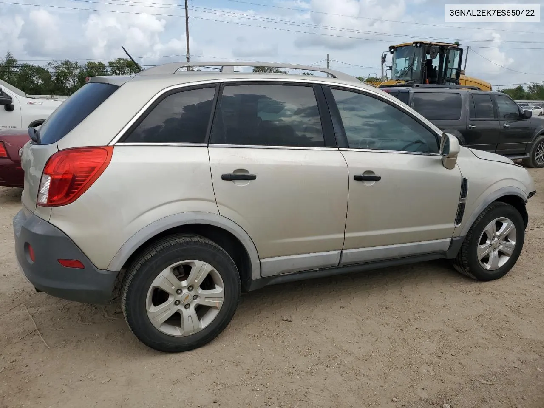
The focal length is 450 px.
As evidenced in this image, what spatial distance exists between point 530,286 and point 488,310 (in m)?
0.76

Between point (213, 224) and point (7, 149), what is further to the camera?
point (7, 149)

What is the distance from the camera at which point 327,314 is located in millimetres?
3488

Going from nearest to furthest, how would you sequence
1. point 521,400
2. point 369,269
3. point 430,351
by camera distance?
point 521,400
point 430,351
point 369,269

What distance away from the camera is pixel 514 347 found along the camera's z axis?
9.93 feet

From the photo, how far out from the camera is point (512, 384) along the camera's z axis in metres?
2.65

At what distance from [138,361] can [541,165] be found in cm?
1114

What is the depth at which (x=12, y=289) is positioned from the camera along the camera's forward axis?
12.7ft

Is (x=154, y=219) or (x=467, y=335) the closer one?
(x=154, y=219)

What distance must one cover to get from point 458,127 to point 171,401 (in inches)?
322

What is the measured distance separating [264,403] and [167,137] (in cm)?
166

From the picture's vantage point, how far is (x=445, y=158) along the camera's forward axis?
3627mm

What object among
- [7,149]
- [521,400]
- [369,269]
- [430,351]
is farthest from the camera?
[7,149]

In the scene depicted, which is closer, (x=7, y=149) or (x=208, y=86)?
(x=208, y=86)

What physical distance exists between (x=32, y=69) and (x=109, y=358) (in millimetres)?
62204

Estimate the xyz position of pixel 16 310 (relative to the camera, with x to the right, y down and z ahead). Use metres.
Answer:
(-1.99, 0.83, 3.50)

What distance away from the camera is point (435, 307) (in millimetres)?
3602

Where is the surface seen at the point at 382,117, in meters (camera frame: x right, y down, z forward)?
(0.87, -0.68, 3.55)

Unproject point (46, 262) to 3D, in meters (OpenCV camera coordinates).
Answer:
(-1.31, 0.34, 2.61)

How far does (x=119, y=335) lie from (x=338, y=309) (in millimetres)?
1648

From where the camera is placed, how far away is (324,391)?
102 inches

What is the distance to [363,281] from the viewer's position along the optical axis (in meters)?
4.11

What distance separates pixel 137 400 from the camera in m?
2.50
